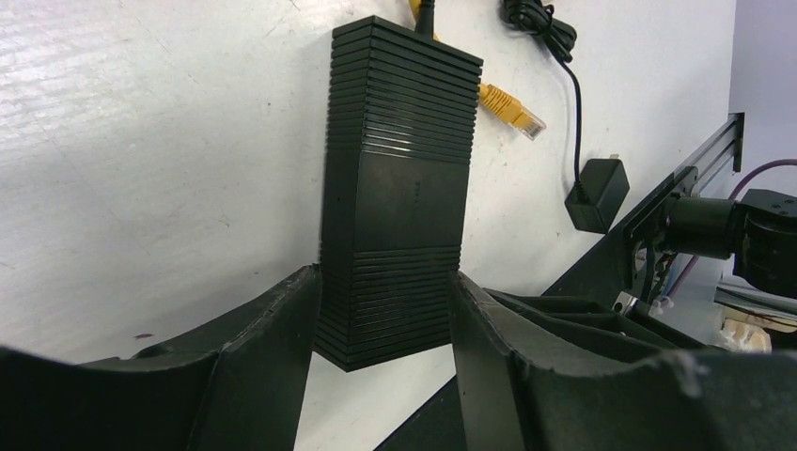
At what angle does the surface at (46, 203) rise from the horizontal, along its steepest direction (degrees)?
0°.

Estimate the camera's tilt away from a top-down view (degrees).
41°.

